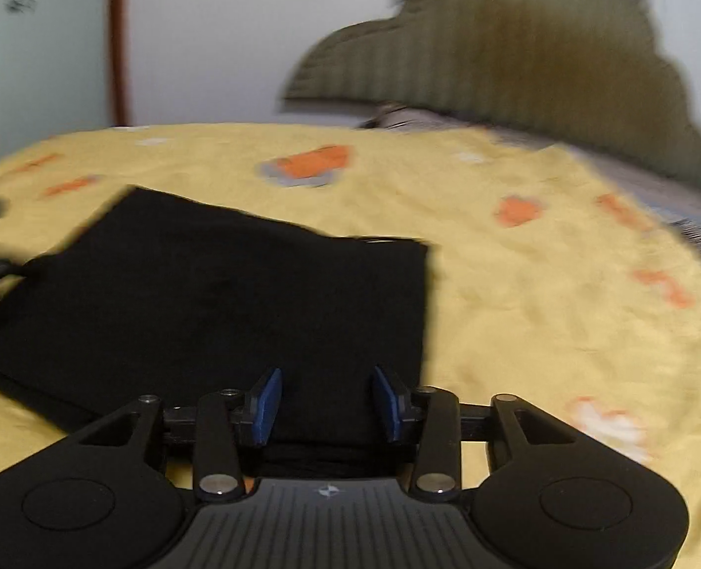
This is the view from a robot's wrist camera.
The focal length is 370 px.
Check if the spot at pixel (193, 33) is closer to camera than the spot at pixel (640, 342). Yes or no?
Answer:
No.
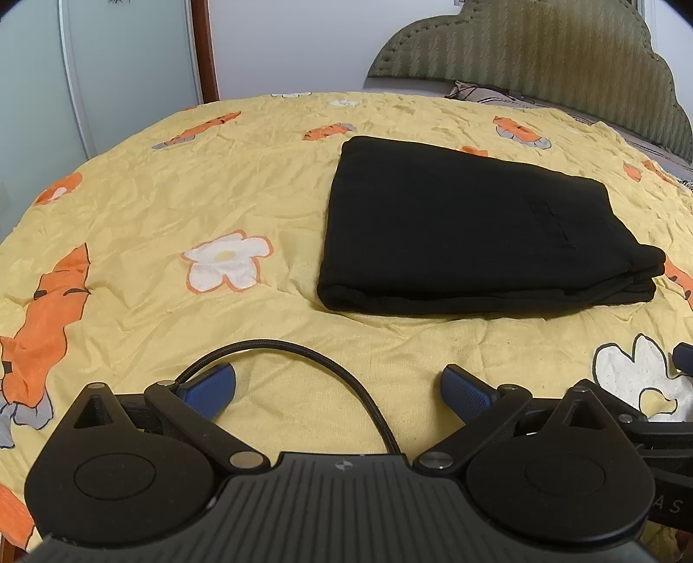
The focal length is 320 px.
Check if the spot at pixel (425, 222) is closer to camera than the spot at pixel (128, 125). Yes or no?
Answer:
Yes.
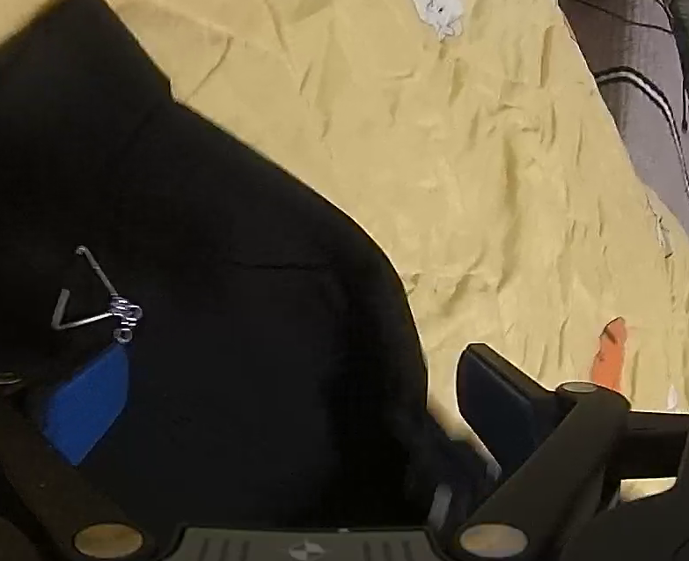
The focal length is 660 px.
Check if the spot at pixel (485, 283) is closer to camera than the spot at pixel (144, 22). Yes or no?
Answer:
No.
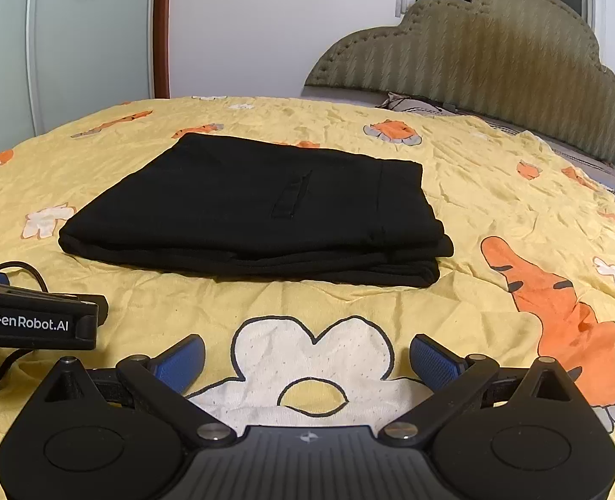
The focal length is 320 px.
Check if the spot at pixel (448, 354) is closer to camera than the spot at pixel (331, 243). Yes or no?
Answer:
Yes.
